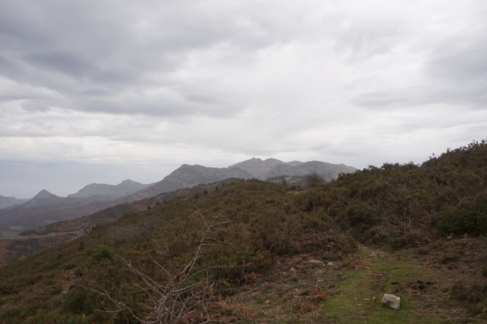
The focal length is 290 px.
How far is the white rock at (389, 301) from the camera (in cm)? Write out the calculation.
Endpoints: (382, 298), (400, 304)
Real size ≈ 35.0 cm
Apparent size = √((400 − 382)² + (304 − 298)²) = 19 px
Distance = focal length × real size / apparent size = 290 × 35.0 / 19 = 534.2 cm
